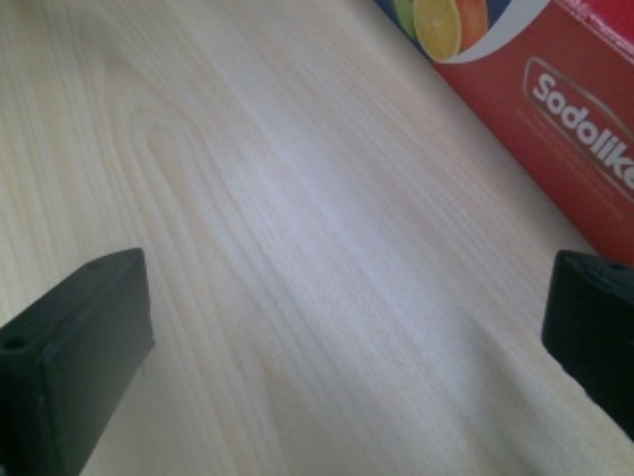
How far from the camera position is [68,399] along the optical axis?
0.202 ft

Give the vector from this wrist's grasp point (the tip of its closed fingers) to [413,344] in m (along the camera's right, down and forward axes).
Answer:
(0.020, 0.023, 0.007)

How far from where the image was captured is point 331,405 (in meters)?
0.112

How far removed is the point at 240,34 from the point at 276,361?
5.63 inches

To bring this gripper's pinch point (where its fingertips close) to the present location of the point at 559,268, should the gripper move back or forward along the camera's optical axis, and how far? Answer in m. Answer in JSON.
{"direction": "back", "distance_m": 0.027}

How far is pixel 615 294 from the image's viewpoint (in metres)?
0.072

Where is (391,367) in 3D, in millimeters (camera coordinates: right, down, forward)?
(20, 35, 116)

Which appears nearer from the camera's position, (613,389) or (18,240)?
(613,389)

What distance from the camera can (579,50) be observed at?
112mm

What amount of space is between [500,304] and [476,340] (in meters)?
0.013

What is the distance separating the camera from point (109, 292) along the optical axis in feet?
0.247

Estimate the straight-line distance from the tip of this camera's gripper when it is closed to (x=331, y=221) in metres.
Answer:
0.029

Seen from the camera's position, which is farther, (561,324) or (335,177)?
(335,177)

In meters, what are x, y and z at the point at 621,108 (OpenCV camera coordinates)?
(0.075, -0.032, 0.107)

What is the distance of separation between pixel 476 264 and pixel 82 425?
10.7 cm

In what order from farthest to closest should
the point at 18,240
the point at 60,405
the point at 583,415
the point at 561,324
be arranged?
1. the point at 18,240
2. the point at 583,415
3. the point at 561,324
4. the point at 60,405

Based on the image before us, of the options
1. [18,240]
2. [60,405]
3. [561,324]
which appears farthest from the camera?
[18,240]

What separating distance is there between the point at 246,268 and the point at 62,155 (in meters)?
0.088

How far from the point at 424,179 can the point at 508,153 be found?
31 mm

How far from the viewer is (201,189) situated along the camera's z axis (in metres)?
0.148

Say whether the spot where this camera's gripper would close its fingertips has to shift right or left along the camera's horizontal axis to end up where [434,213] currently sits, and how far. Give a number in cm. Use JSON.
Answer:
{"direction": "right", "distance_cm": 3.2}

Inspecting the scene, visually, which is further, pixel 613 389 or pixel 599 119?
pixel 599 119

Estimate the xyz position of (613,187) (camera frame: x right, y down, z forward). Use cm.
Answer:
(7.9, -1.4, 11.7)

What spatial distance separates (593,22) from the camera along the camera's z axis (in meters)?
0.107

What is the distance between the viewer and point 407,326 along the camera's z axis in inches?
4.79

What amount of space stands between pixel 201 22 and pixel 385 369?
0.557 feet

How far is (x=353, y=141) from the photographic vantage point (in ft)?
0.508
